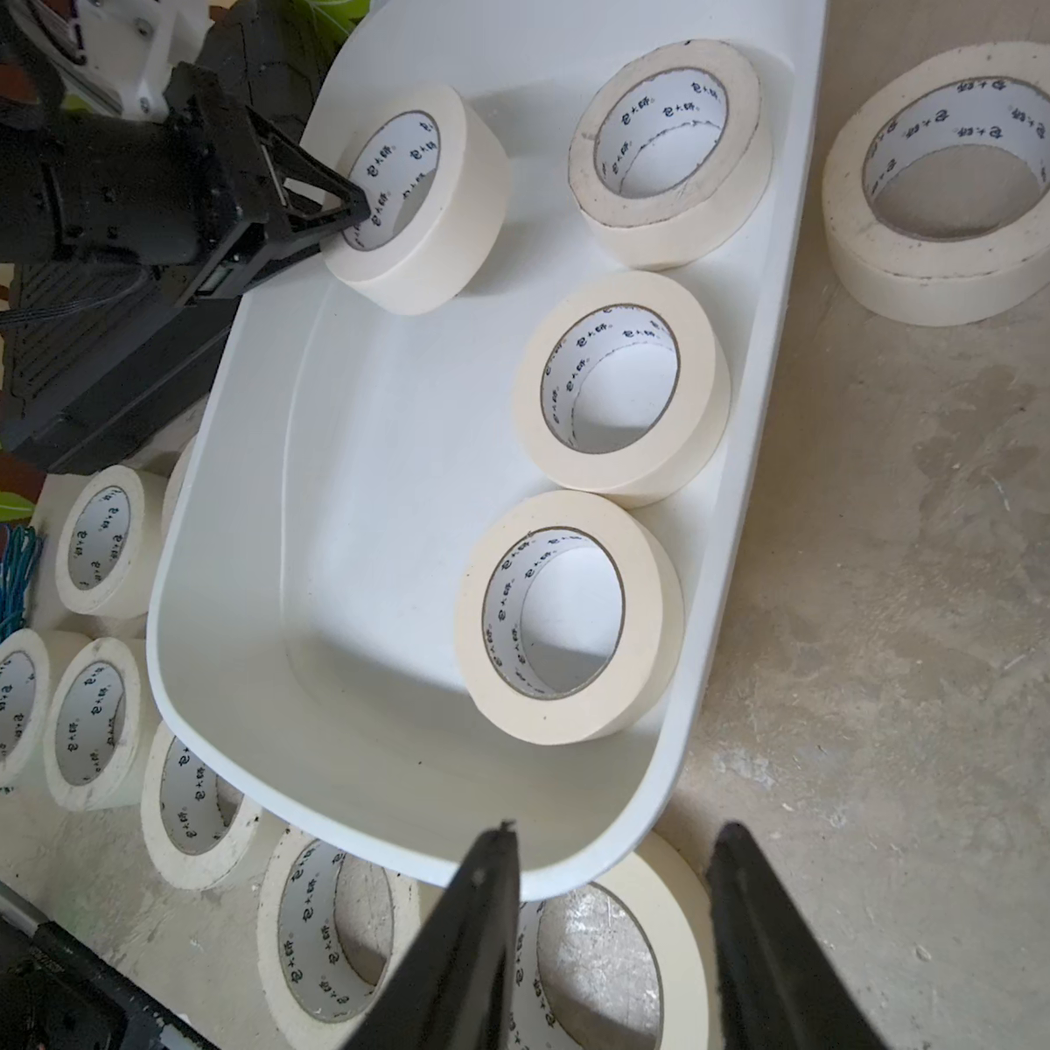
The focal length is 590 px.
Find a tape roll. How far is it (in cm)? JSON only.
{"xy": [1016, 96], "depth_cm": 27.1}
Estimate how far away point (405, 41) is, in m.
0.40
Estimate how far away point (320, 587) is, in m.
0.40
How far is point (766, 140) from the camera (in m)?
0.33
